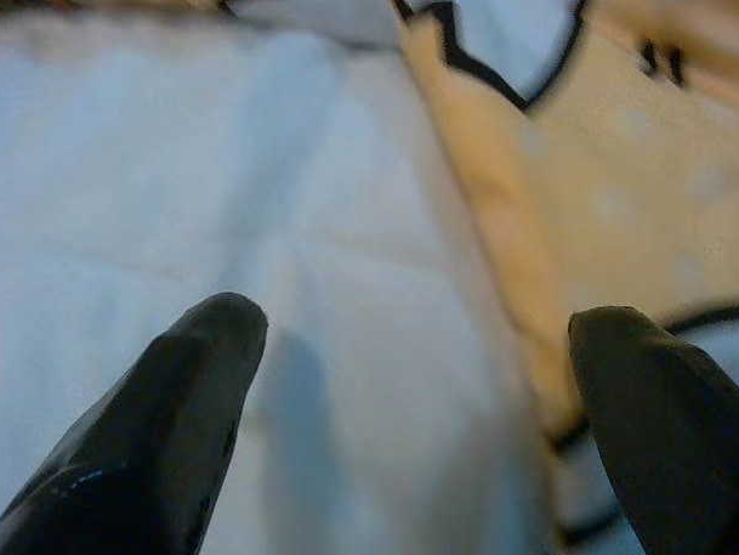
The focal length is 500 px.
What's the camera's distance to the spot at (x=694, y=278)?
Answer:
0.114m
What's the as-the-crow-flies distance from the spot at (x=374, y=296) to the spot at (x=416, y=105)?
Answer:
0.063m
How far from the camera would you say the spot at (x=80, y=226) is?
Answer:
0.138m
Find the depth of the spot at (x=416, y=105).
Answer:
0.151m
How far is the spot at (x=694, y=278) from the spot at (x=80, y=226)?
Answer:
0.159m
